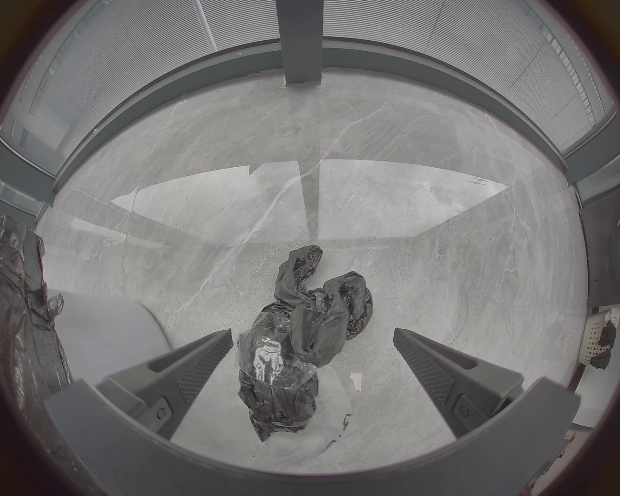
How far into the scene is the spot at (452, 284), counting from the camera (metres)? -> 0.163
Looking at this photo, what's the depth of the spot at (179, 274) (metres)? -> 0.176
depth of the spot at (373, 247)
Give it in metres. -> 0.176
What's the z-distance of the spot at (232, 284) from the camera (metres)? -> 0.173
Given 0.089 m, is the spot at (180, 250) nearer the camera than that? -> no
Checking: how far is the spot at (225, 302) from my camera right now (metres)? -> 0.169
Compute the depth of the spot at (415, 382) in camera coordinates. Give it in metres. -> 0.143
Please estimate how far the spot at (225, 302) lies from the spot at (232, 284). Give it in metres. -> 0.023
